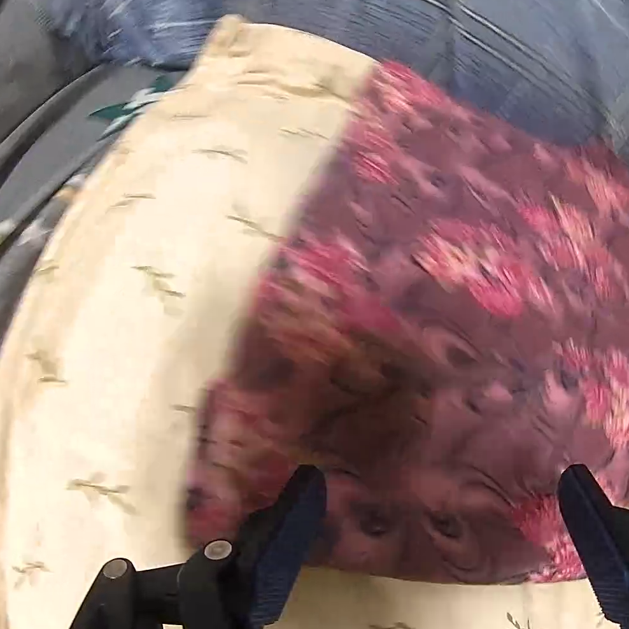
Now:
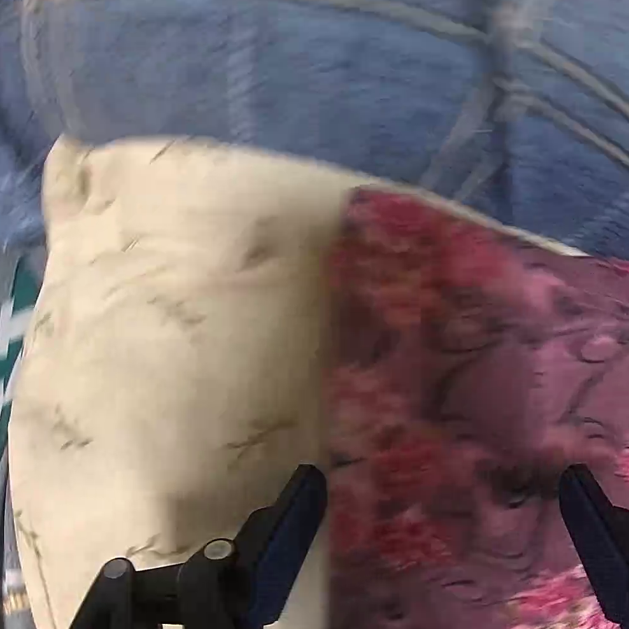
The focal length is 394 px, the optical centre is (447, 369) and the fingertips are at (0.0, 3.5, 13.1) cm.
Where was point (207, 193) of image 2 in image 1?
[306, 51]
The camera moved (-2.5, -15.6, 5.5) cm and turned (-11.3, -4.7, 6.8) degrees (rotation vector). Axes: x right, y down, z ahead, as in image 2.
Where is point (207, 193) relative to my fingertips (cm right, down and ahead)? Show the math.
Same point in image 1: (306, 51)
Lens distortion: too large to triangulate
Depth ≈ 12.0 cm
Right of the camera ≈ -9.3 cm
Down from the camera ≈ -6.8 cm
From the fingertips = (right, down, depth) − fingertips = (-9.3, -6.8, 12.0) − (0.0, 3.5, 13.1) = (-9.3, -10.3, -1.1) cm
Between the fingers? no
